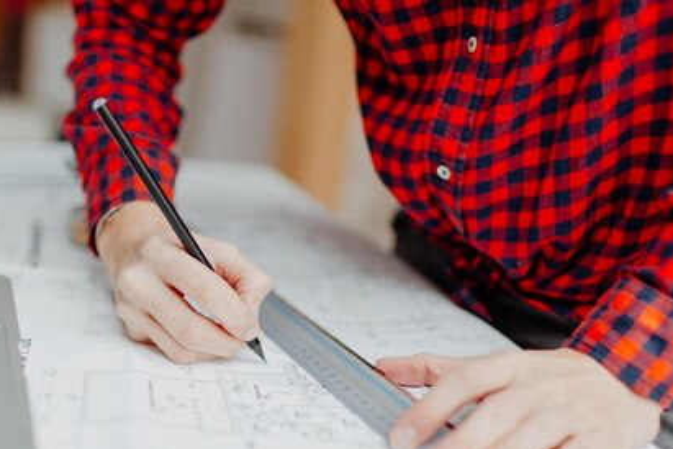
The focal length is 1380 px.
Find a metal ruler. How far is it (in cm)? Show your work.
Position in the image: (333, 364)
Edges: (262, 303), (397, 418)
Apparent size = sqrt((397 - 262)^2 + (418 - 303)^2) = 177 px
Actual size: about 10.1 cm
Distance = focal length * actual size / apparent size = 1380 * 10.1 / 177 = 78.7 cm
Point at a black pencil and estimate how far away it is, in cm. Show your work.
Position in the image: (158, 192)
Edges: (95, 100), (262, 359)
Apparent size = sqrt((262 - 95)^2 + (359 - 100)^2) = 308 px
Actual size: about 18.3 cm
Distance = focal length * actual size / apparent size = 1380 * 18.3 / 308 = 82.0 cm
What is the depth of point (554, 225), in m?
0.905
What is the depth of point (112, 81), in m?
1.028
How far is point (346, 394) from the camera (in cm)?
75.8
